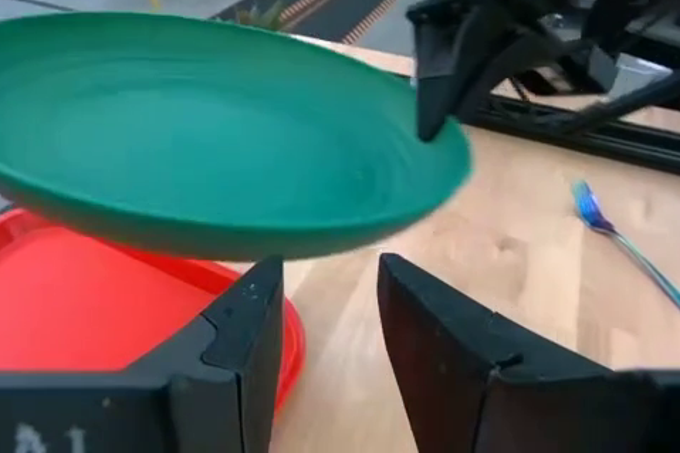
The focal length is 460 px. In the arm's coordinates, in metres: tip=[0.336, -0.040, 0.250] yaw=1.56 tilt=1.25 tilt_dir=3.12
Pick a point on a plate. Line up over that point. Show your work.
Plate: pixel (198, 138)
Spot straight below the gripper: below the picture
Error right in the picture: about -0.062 m
Error up in the picture: about 0.152 m
Picture right, in the arm's axes = (cos(yaw), sin(yaw)) = (cos(1.56), sin(1.56)) = (0.011, 1.000)
Picture up, in the arm's axes = (-sin(yaw), cos(yaw)) = (-1.000, 0.011)
Move = error right * picture right + error up * picture up = -0.062 * (0.011, 1.000) + 0.152 * (-1.000, 0.011) = (-0.153, -0.060) m
New position = tip + move = (0.336, -0.040) + (-0.153, -0.060) = (0.183, -0.100) m
Distance to move = sqrt((-0.153)^2 + (-0.060)^2) = 0.164 m
Already lined up (within 0.02 m)? 0.164 >= 0.02, so no
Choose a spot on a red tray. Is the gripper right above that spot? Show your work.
Red tray: pixel (37, 298)
Spot straight below the gripper: below the picture
Error right in the picture: about -0.239 m
Error up in the picture: about 0.201 m
Picture right, in the arm's axes = (cos(yaw), sin(yaw)) = (cos(1.56), sin(1.56)) = (0.011, 1.000)
Picture up, in the arm's axes = (-sin(yaw), cos(yaw)) = (-1.000, 0.011)
Move = error right * picture right + error up * picture up = -0.239 * (0.011, 1.000) + 0.201 * (-1.000, 0.011) = (-0.204, -0.237) m
New position = tip + move = (0.336, -0.040) + (-0.204, -0.237) = (0.132, -0.277) m
Distance to move = sqrt((-0.204)^2 + (-0.237)^2) = 0.313 m
Lined up (within 0.02 m)? 0.313 >= 0.02, so no
